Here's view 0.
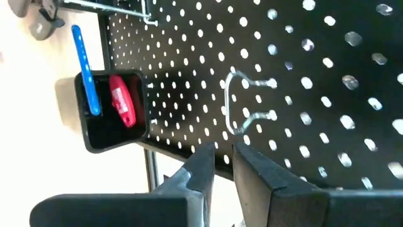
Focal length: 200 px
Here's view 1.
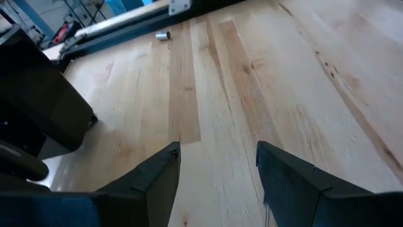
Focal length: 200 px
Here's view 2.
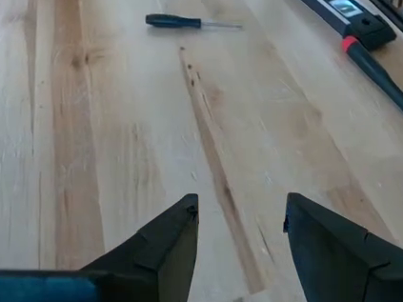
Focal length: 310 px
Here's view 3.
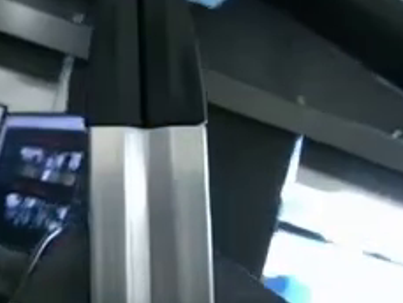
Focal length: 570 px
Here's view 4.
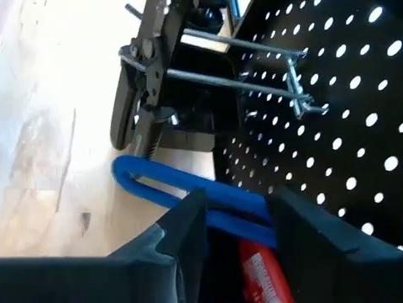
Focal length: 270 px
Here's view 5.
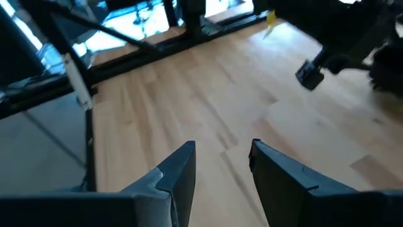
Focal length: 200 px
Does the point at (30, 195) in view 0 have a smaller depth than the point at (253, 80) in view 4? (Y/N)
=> N
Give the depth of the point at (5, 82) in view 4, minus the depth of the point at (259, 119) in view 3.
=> -3.517 m
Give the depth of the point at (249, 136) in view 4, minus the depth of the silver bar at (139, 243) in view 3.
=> 0.181 m
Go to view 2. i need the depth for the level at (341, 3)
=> ~0.314 m
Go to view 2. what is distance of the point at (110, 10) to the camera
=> ~0.337 m
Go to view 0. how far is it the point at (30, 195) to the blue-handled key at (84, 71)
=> ~0.255 m
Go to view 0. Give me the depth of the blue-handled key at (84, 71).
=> ~0.210 m
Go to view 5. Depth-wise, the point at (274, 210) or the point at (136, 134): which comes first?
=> the point at (274, 210)
